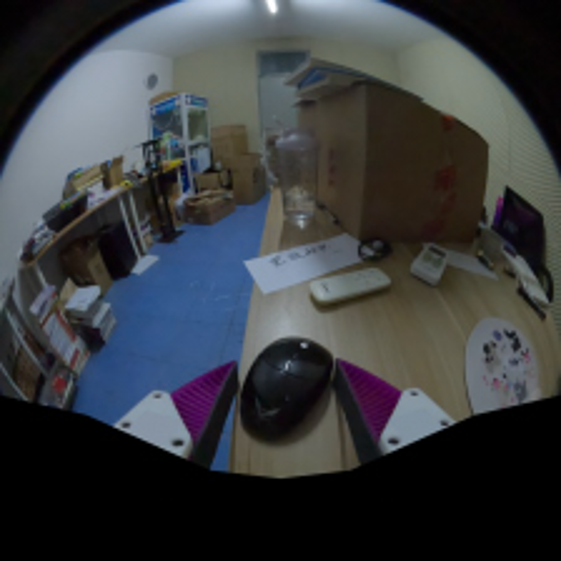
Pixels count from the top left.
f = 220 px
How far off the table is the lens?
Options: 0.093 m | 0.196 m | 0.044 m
0.196 m
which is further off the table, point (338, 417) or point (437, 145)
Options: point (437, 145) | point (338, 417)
point (437, 145)
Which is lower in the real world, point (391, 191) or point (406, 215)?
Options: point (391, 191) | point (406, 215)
point (406, 215)
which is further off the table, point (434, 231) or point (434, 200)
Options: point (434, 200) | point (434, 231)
point (434, 200)
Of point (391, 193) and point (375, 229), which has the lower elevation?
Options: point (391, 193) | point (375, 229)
point (375, 229)
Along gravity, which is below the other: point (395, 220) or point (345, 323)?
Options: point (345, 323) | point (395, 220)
point (345, 323)
